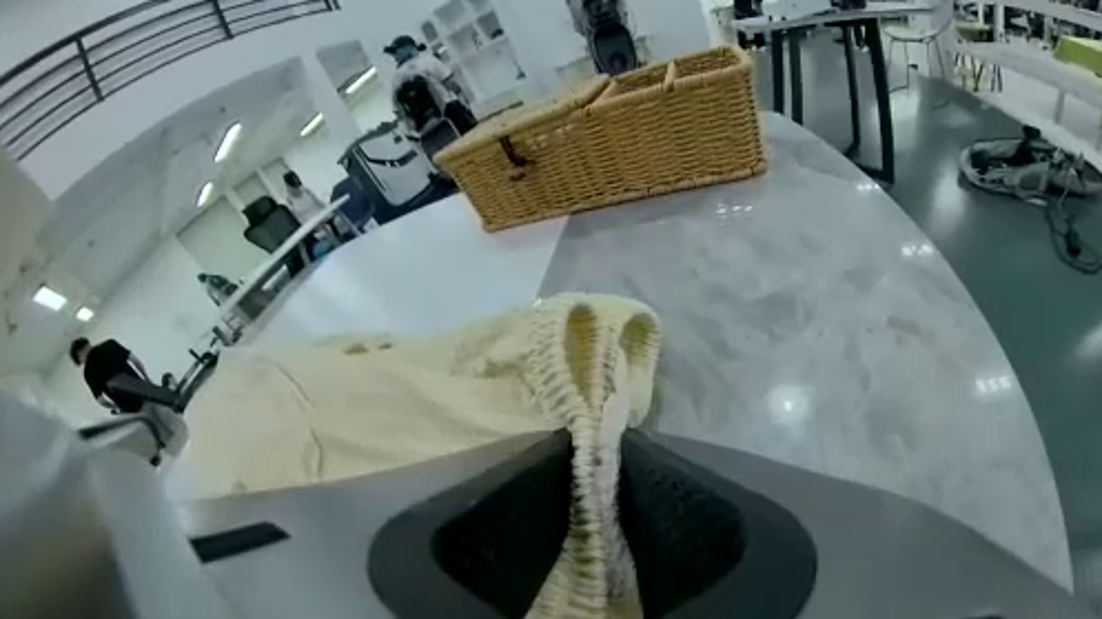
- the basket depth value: 250mm
